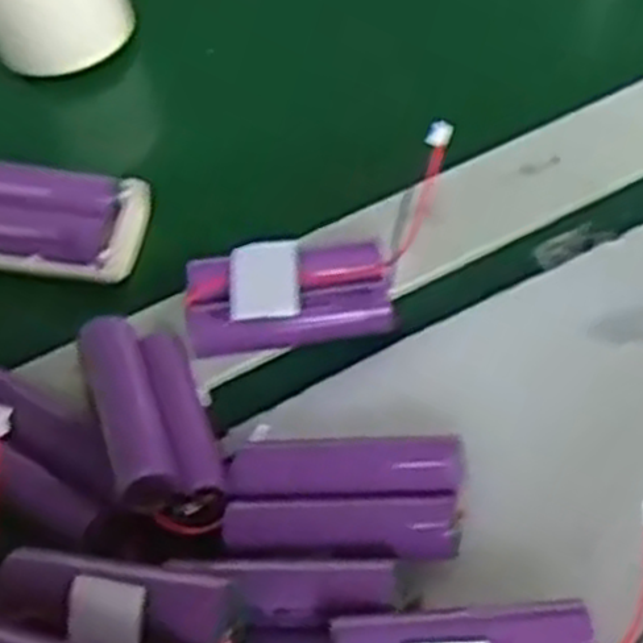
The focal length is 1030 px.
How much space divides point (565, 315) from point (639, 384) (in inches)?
1.33

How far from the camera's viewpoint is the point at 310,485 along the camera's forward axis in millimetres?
295

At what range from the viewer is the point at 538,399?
0.316 m

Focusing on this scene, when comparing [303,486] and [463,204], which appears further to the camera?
[463,204]

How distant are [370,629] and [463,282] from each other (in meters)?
0.146

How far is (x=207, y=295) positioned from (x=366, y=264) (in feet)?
0.179

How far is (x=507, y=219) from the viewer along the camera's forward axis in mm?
376

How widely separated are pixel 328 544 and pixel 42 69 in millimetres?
248

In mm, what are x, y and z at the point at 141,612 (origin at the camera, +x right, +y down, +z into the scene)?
(-44, 72, 258)

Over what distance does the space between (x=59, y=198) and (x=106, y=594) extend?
0.167 m

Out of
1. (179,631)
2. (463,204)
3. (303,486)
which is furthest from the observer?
(463,204)

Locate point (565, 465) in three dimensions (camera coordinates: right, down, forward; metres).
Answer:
(0.073, 0.043, 0.302)

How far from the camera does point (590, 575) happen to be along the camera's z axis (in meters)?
0.278

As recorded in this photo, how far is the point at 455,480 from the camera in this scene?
0.286m

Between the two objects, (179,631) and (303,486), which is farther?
(303,486)

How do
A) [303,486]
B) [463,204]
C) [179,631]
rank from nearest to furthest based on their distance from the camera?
1. [179,631]
2. [303,486]
3. [463,204]

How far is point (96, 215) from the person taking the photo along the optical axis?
375mm

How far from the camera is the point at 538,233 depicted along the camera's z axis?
0.370 m

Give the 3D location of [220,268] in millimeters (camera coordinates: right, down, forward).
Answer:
(-33, -18, 350)

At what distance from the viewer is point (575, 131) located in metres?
0.389

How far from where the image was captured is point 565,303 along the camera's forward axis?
337mm

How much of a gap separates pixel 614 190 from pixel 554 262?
4.1cm
